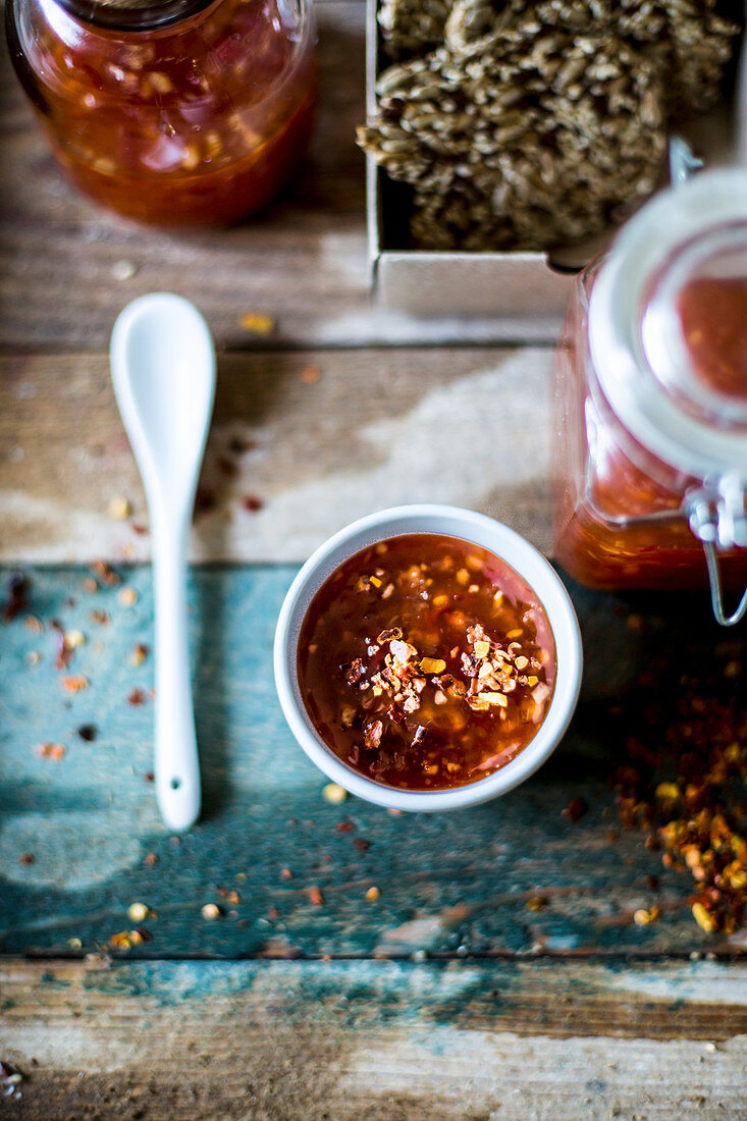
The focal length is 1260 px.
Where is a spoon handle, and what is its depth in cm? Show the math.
Position in the image: (174, 685)
Edges: (167, 524), (178, 831)
Span in pixels = sqrt((178 - 167)^2 + (831 - 524)^2) = 307 px
True span: about 7.9 cm
Depth = focal length * true span / span in pixels = 1260 * 7.9 / 307 = 32.4 cm
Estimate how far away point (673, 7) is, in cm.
30.0
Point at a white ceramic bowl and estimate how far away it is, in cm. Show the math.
Position in the image: (466, 533)
Edges: (290, 586), (571, 712)
Span in pixels = sqrt((571 - 290)^2 + (712 - 586)^2) = 308 px
True span: about 6.9 cm
Depth = focal length * true span / span in pixels = 1260 * 6.9 / 308 = 28.2 cm
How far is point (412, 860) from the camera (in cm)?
32.5
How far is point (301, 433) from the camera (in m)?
0.34
